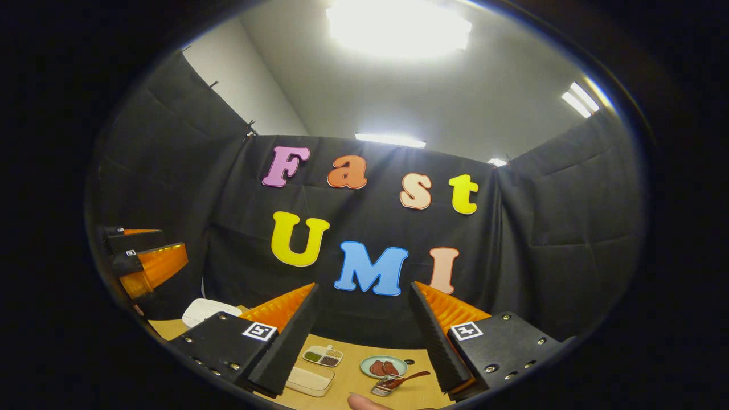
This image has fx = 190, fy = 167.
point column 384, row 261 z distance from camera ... 88.1 cm
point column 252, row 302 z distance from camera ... 77.9 cm
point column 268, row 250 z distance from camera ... 86.7 cm
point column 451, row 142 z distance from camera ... 270.8 cm
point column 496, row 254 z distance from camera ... 79.3 cm
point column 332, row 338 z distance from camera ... 74.4 cm
